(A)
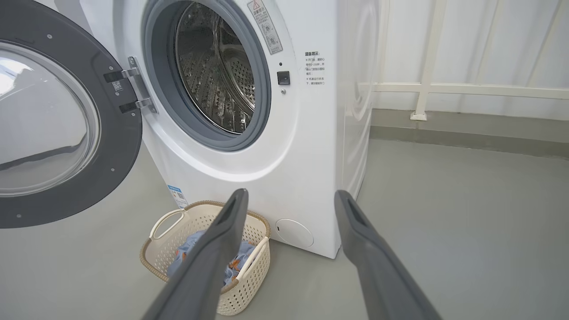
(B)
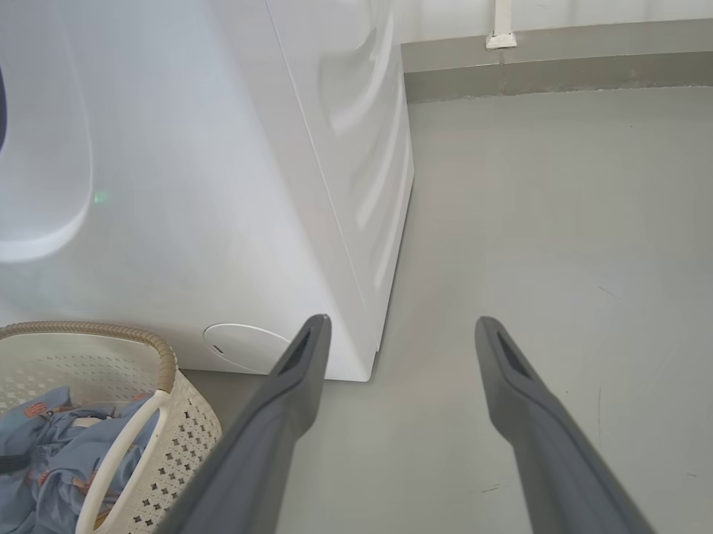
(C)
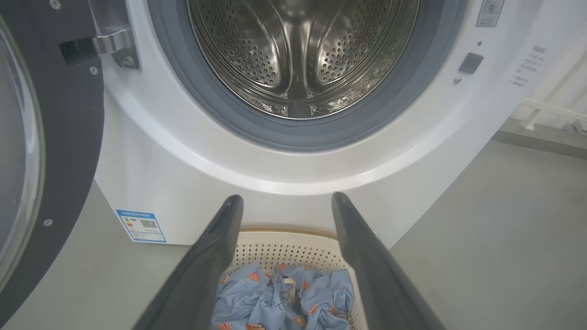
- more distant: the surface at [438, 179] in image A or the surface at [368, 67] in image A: The surface at [438, 179] in image A
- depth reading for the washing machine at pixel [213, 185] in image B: 21.7 centimeters
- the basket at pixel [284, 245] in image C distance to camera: 43.6 centimeters
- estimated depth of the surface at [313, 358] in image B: 8.9 centimeters
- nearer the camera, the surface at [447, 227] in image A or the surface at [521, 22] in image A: The surface at [447, 227] in image A
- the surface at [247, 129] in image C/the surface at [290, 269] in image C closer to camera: The surface at [247, 129] in image C
